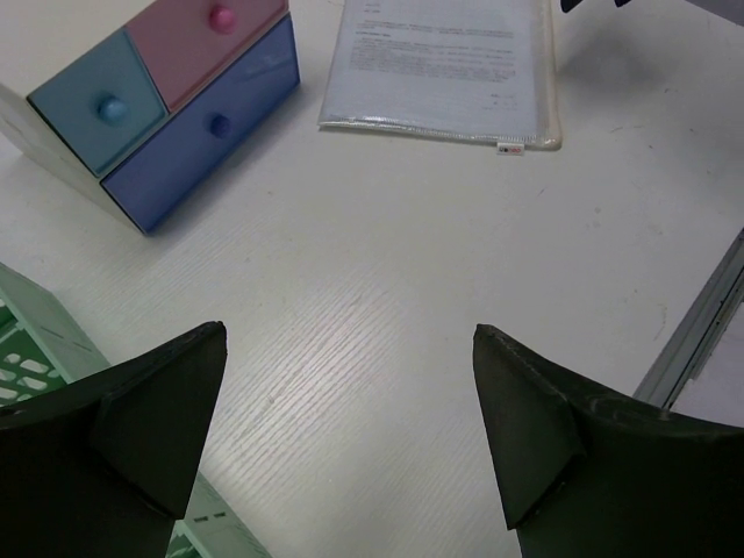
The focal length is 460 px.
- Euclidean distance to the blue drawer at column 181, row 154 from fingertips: 30.8 centimeters
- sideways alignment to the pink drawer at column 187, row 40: 12.5 centimeters to the left
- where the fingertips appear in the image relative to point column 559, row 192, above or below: below
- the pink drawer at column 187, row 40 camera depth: 33.2 centimeters
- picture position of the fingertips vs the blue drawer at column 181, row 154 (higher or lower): lower
